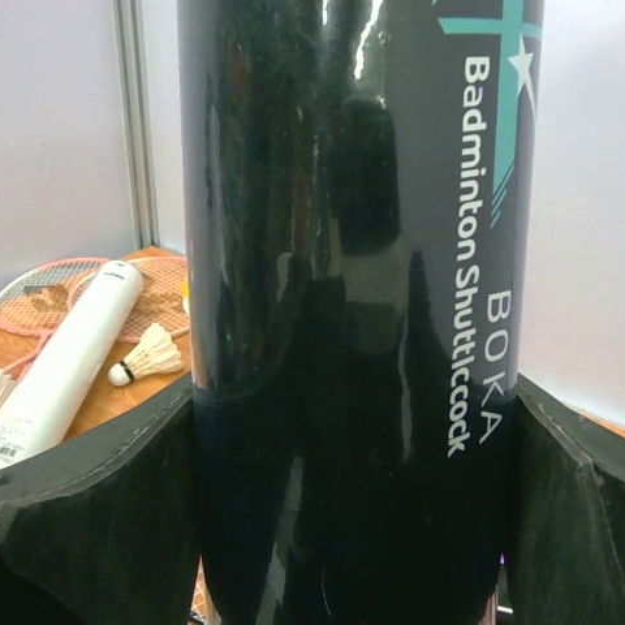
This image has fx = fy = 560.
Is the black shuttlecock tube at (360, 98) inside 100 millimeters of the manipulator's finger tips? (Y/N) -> Y
